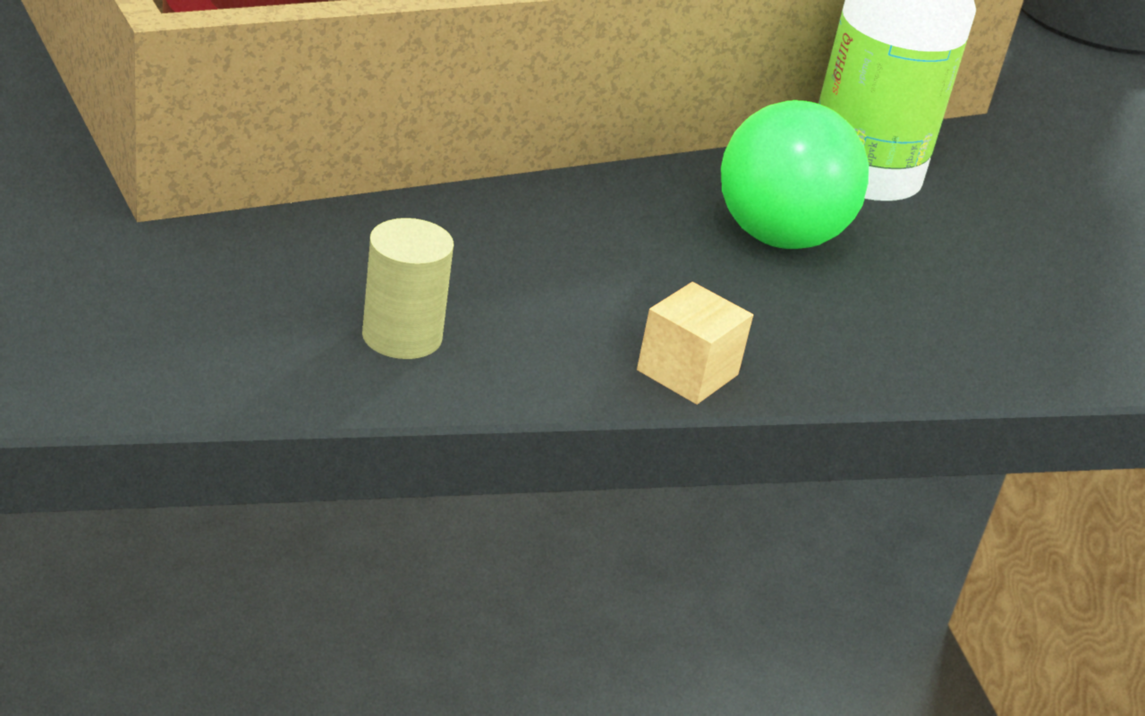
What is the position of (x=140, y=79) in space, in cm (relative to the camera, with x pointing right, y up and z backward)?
(-14.8, 9.5, -56.5)

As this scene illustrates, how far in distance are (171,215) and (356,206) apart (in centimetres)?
6.9

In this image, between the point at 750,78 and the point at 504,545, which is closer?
the point at 750,78

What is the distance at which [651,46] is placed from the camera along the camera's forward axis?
25.95 inches

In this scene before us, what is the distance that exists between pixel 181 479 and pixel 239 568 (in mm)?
1041

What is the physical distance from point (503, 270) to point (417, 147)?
0.218 ft

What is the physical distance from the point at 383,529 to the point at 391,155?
1002 millimetres

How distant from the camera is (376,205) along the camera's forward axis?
0.631 meters

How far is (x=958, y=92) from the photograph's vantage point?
0.758 meters

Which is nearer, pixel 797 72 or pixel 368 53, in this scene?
pixel 368 53

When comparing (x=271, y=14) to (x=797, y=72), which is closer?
(x=271, y=14)

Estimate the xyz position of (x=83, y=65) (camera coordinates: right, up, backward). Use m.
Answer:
(-0.188, 0.112, -0.634)

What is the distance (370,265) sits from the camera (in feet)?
1.778

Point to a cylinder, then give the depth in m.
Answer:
[407, 287], 0.537 m

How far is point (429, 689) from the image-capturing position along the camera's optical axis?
4.729 feet

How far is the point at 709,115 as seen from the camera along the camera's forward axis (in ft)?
2.282

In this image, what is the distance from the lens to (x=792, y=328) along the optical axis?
603 millimetres

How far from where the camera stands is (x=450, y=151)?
0.644 meters
